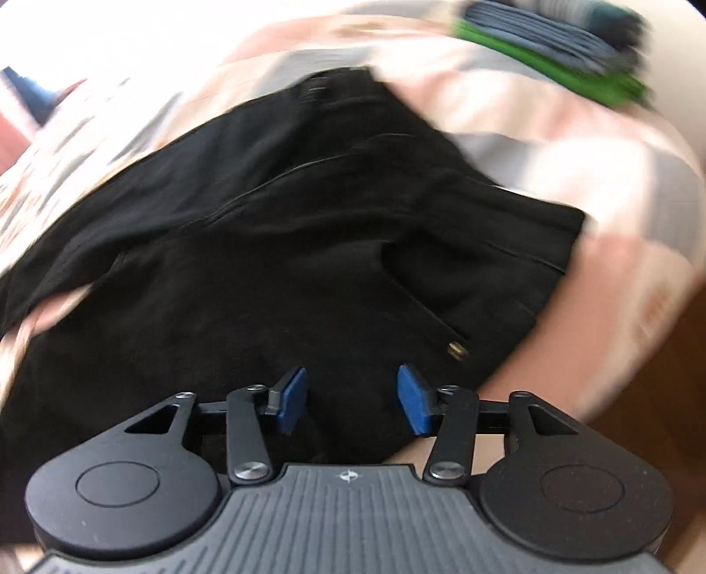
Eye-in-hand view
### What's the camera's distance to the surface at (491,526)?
roughly 1.6 inches

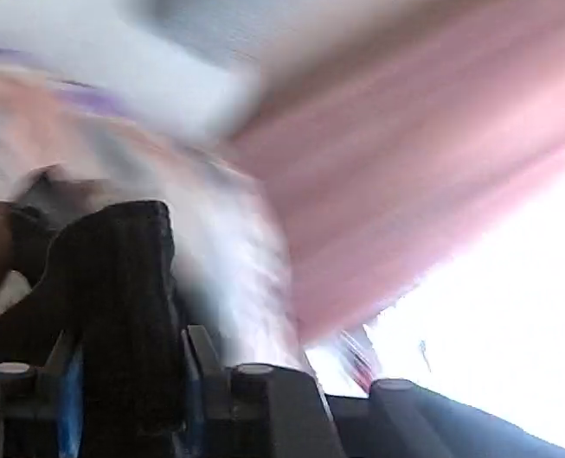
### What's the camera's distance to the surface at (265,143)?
roughly 80.6 inches

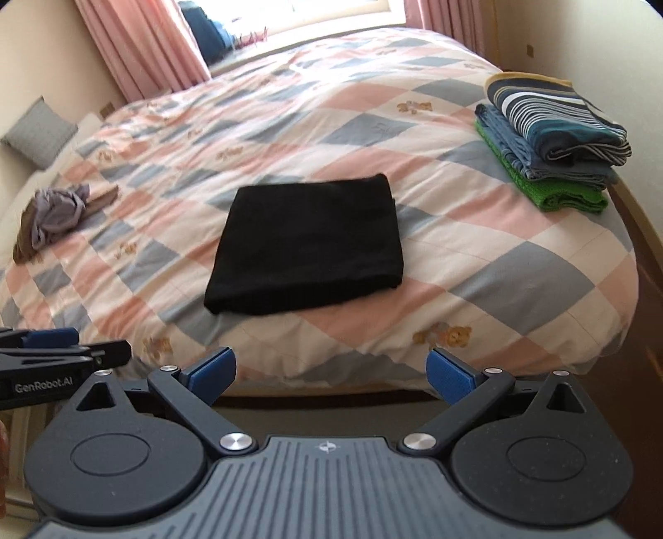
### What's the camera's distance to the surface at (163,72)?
roughly 62.6 inches

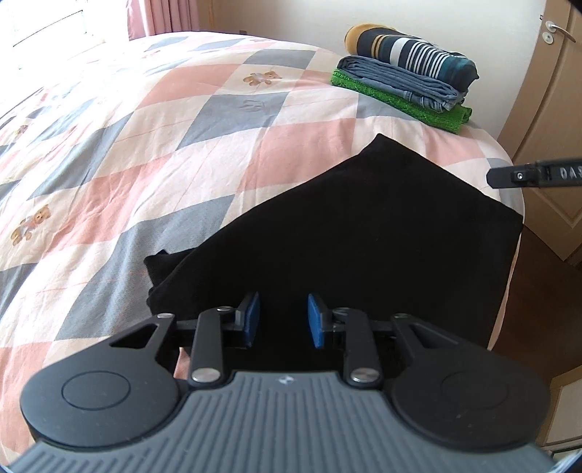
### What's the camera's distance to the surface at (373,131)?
roughly 14.9 inches

